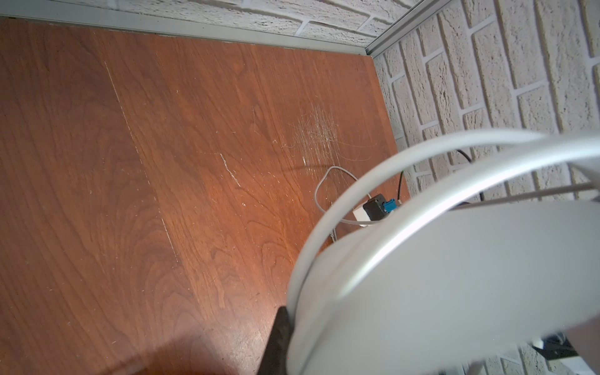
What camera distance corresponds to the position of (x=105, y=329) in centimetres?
21.6

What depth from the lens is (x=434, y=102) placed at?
0.553 m

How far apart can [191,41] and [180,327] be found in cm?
35.8

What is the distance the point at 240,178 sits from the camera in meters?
0.319

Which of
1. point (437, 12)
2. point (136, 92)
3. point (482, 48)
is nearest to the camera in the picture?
point (136, 92)

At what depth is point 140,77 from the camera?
260mm

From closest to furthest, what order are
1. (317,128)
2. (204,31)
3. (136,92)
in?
(136,92) < (204,31) < (317,128)

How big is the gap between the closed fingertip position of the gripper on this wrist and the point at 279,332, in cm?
2.0

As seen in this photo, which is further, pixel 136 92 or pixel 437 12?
pixel 437 12

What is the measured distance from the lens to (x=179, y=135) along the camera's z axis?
27.7 centimetres

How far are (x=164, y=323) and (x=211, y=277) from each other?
6.6cm

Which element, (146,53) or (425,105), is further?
(425,105)

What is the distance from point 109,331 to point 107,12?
34.8 cm

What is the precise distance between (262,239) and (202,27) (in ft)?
1.066

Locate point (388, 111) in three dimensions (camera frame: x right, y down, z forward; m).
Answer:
(0.289, -0.237, 0.646)

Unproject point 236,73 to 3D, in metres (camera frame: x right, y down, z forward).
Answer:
(-0.093, -0.181, 0.337)

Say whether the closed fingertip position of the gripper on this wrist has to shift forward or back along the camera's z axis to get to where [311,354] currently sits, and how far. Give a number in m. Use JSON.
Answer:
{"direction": "back", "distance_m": 0.034}

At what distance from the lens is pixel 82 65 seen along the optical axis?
0.754ft

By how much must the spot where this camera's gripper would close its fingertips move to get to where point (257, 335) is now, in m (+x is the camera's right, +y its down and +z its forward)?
(-0.053, 0.141, 0.213)

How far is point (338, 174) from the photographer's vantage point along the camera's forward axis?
1.472 feet

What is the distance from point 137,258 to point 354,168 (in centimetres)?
41.8

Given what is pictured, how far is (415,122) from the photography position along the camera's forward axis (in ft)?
1.971

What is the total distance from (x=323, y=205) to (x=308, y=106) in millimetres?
187

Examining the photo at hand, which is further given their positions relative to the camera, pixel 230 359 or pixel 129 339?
pixel 230 359

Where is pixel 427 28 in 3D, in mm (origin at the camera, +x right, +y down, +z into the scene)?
(327, -383, 520)

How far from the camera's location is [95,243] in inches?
8.62

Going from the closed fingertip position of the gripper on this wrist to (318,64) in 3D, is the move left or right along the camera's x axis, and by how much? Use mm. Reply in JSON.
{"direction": "right", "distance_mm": 52}
